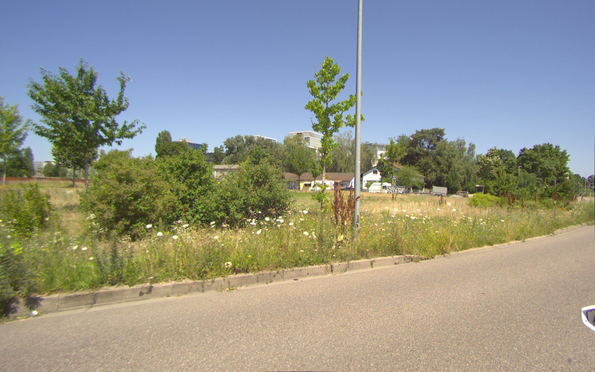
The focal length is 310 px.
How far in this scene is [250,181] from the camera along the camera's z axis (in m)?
8.88

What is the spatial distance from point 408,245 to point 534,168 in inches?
2499

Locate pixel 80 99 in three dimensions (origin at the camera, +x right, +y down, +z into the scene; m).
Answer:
(-8.04, -3.14, 11.18)

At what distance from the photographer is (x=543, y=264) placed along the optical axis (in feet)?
21.2

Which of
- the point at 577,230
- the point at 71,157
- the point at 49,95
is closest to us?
the point at 49,95

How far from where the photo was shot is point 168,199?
24.3ft

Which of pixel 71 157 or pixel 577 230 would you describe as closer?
pixel 577 230

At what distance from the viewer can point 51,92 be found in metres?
10.2

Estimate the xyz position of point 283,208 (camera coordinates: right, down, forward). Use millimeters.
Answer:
(-505, 596, 9329)

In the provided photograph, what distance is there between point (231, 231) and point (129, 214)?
2269mm

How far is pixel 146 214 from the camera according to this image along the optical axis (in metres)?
6.63

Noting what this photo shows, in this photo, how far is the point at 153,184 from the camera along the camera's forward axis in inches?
276

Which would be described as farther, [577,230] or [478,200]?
[478,200]

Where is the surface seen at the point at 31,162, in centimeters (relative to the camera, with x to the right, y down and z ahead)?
(-6634, -616, 7532)

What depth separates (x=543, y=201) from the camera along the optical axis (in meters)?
19.1

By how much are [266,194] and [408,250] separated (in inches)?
147

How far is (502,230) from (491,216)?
8.72ft

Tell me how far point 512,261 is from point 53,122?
44.6 feet

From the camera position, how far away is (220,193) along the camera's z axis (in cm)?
765

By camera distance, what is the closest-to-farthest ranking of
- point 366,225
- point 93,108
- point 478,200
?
1. point 366,225
2. point 93,108
3. point 478,200

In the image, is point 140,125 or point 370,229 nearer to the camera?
point 370,229

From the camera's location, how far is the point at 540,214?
13.3m

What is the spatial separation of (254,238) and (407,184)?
68.3 metres
